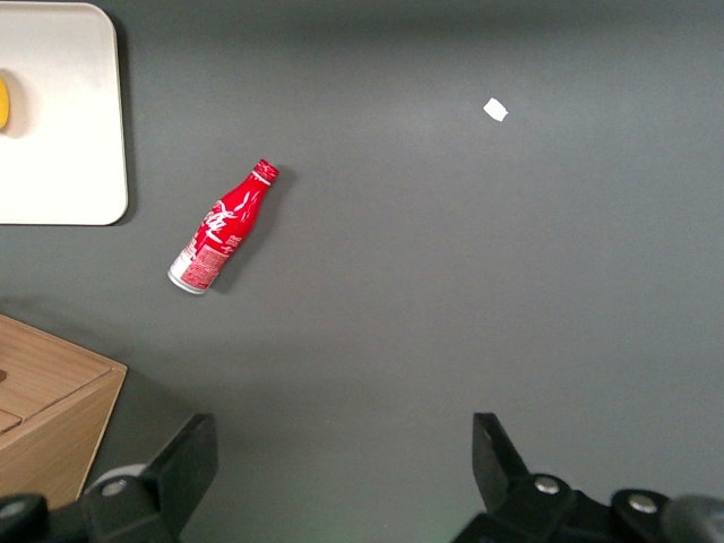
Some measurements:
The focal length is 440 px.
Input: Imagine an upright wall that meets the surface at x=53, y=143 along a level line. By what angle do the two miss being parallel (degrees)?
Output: About 89 degrees
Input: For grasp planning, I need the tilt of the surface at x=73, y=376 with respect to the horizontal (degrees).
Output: About 88 degrees
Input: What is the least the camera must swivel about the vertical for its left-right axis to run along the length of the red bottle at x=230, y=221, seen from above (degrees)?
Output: About 52 degrees
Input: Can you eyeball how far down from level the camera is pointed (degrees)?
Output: About 82 degrees
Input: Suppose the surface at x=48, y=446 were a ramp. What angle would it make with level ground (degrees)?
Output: About 90 degrees
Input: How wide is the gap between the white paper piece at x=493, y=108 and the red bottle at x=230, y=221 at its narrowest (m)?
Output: About 0.272 meters
